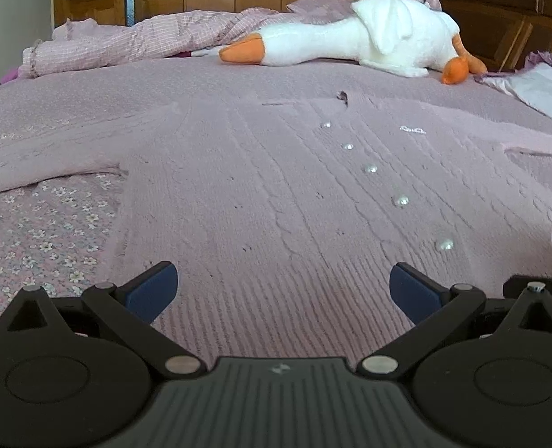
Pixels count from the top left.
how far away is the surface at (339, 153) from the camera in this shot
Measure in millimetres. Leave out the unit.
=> 363
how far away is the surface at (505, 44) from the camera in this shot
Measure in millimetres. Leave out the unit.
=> 1095
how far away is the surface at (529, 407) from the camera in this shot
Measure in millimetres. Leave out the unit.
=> 41
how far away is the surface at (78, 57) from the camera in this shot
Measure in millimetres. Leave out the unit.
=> 796
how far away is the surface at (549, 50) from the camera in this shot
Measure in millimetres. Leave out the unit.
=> 878
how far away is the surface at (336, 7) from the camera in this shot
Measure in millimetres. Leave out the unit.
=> 1268
